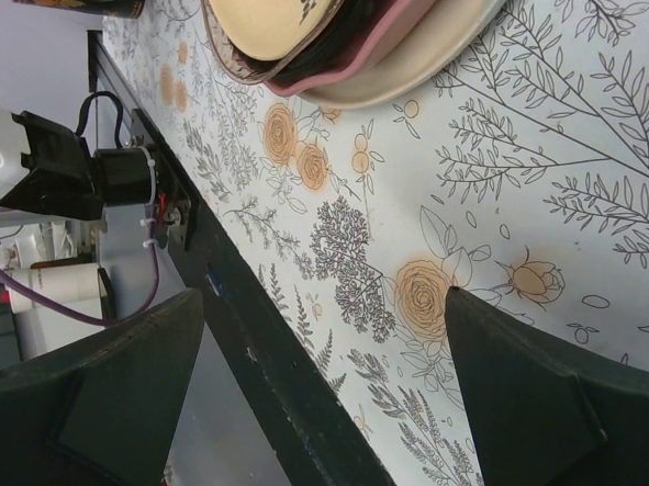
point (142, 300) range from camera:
65.1 centimeters.
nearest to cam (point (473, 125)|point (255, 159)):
Point (473, 125).
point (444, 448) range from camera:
21.0 centimeters.
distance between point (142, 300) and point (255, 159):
43.2 centimeters.
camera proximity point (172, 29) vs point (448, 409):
Point (448, 409).
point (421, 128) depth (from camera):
19.1 centimeters.
